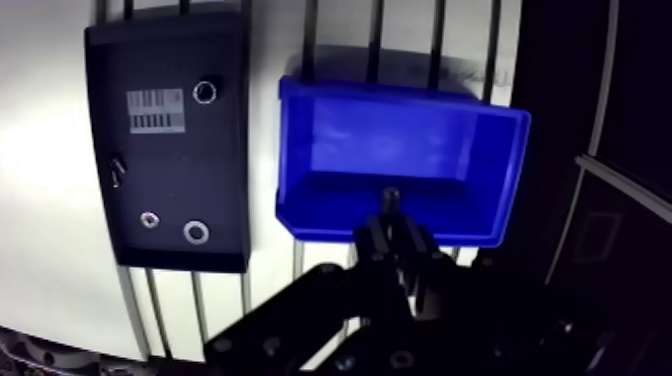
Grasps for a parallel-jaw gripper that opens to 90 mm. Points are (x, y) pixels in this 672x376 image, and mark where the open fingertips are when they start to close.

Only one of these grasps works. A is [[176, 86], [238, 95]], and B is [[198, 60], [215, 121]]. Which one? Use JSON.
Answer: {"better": "B", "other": "blocked"}

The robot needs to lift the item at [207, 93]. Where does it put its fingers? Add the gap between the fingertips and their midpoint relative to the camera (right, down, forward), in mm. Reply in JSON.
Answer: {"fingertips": [[196, 69], [220, 111]], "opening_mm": 39, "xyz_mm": [-87, -78, 279]}

